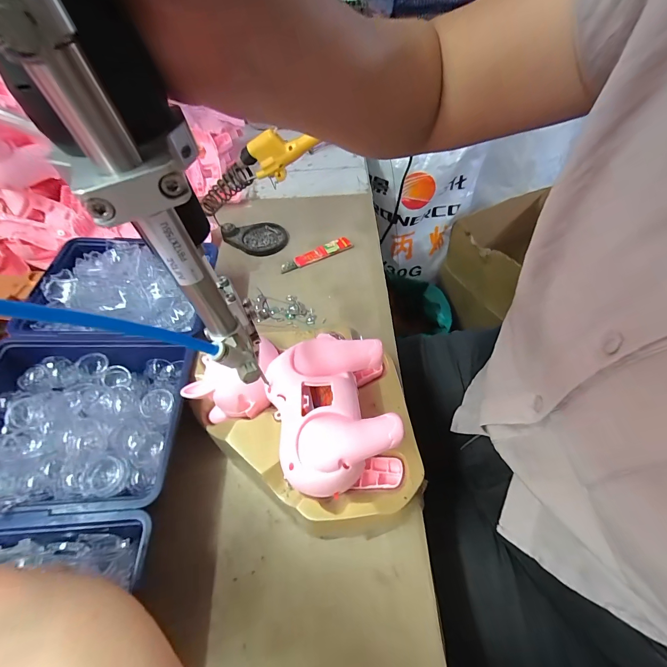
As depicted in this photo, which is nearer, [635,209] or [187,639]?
[635,209]

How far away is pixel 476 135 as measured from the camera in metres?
0.264

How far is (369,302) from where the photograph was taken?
0.392 meters

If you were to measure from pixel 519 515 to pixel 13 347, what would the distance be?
0.451m

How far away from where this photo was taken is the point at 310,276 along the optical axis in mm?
431

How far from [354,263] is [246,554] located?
33.9 centimetres

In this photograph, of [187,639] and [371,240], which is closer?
[187,639]

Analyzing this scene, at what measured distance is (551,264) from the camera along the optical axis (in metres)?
0.209

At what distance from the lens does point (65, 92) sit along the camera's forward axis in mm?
75

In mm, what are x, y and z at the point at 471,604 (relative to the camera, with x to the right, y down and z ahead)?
(114, 223, 268)

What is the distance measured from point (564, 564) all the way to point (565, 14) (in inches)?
13.94

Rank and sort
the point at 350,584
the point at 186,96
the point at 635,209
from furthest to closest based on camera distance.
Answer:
the point at 350,584
the point at 635,209
the point at 186,96

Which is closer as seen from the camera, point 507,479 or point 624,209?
point 624,209

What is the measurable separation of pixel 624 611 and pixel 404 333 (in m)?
0.624

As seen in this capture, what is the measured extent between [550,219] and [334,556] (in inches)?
10.99

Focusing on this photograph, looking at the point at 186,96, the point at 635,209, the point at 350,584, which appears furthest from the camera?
the point at 350,584

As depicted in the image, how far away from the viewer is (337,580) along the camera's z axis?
234mm

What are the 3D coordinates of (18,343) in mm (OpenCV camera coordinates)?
(-277, 9, 287)

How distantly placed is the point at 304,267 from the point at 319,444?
0.925ft

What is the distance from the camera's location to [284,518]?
259mm

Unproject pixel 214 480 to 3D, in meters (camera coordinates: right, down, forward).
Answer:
(-0.102, 0.125, 0.278)

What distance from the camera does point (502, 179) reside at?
0.800 metres

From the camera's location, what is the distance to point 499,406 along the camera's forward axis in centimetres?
25.4
